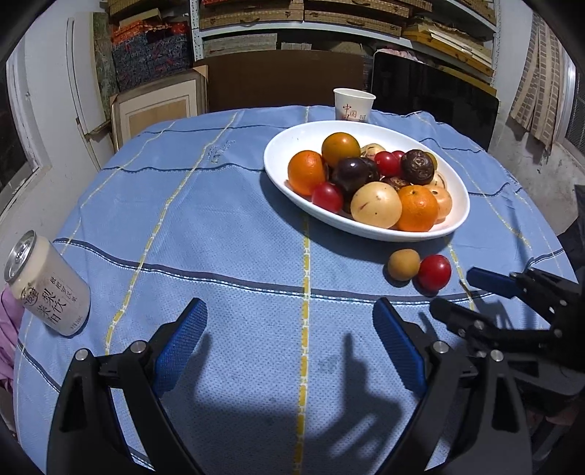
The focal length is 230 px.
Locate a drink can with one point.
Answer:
(47, 284)

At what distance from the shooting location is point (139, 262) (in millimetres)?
181

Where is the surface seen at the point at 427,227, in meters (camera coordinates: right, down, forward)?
(0.125, -0.012, 0.173)

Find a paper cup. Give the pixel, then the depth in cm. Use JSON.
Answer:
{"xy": [352, 104], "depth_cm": 30.1}

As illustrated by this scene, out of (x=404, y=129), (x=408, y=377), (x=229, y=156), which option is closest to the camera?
(x=408, y=377)

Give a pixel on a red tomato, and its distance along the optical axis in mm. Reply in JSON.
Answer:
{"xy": [433, 272], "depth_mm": 149}

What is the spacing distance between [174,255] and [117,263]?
0.227 feet

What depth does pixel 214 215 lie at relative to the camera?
221 mm

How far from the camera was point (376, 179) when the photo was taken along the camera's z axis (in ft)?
0.697

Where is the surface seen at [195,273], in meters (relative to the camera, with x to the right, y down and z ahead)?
(-0.078, 0.027, 0.176)

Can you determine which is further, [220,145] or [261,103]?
[261,103]

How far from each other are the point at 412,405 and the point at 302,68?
127.2 cm

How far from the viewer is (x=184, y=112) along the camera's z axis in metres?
0.953

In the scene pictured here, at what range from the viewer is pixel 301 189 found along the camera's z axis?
0.210 metres

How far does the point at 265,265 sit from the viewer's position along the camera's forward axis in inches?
7.20

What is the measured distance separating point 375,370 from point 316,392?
0.043 m

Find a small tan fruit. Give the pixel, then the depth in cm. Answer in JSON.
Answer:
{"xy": [403, 265], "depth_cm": 15.8}

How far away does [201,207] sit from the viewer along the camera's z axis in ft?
0.749

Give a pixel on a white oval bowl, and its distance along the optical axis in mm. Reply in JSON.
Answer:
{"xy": [285, 145], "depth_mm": 277}

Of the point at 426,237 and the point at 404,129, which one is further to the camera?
the point at 404,129

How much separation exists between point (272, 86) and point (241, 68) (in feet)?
0.658

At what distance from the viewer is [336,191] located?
187 mm
